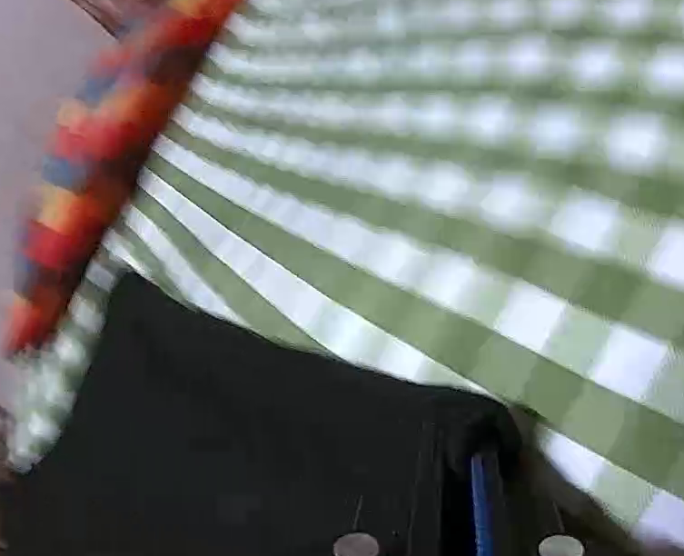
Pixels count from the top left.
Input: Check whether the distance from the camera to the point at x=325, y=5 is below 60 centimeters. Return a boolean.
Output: true
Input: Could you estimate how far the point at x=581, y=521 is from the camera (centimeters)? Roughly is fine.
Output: 10 centimeters from the camera.
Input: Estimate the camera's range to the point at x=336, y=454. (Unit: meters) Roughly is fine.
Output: Estimated at 0.16 meters.
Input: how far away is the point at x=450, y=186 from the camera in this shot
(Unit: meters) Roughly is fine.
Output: Somewhere near 0.18 meters.
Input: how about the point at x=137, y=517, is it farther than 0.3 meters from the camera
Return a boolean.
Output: false
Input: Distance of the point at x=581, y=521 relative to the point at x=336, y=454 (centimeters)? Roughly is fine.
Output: I'd say 7 centimeters.
